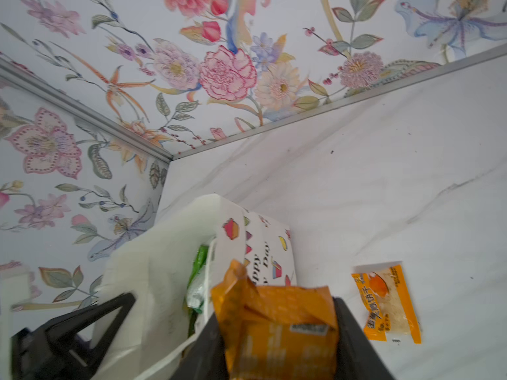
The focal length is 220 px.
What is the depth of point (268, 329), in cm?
7.3
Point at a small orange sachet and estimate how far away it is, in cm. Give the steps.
Pixel: (278, 327)
Edges: (219, 326), (337, 326)
Size in pixels = 337 − 219 = 118 px
Real size ≈ 4.0 cm
Distance = focal length × real size ÷ size in pixels = 220 × 4.0 ÷ 118 = 7.5 cm
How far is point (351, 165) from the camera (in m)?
0.461
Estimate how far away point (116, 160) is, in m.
0.725
